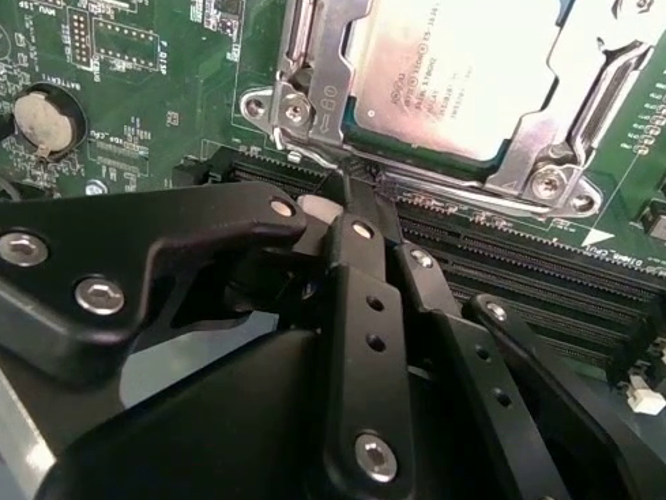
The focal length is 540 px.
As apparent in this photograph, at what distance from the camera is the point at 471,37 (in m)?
0.12

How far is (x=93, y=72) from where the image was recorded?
15.6 cm

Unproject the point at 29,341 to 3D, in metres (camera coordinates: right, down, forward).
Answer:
(-0.037, 0.011, 0.065)

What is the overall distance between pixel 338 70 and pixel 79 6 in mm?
76

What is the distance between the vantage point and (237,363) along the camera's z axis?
7.7 cm

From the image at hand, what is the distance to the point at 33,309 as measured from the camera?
0.06 meters

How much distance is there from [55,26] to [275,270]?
0.10 meters

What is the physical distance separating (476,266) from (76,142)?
5.16 inches

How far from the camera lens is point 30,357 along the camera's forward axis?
6.7 cm

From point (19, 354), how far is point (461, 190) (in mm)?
117

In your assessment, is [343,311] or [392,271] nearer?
[343,311]

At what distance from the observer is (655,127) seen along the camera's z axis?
0.13 m

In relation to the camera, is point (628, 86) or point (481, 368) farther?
point (628, 86)

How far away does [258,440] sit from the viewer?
67mm

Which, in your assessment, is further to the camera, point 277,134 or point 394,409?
point 277,134

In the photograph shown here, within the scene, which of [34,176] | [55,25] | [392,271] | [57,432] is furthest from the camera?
[34,176]

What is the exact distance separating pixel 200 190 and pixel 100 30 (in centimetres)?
8.0

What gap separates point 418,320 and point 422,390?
1.9 centimetres

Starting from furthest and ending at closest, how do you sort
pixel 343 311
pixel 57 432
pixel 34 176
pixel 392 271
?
pixel 34 176
pixel 392 271
pixel 343 311
pixel 57 432

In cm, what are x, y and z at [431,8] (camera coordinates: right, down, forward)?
(2.2, -5.4, 11.9)

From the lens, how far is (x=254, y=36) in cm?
13.9

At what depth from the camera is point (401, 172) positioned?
150mm

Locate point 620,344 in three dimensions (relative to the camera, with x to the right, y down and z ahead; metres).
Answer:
(0.088, 0.029, 0.168)
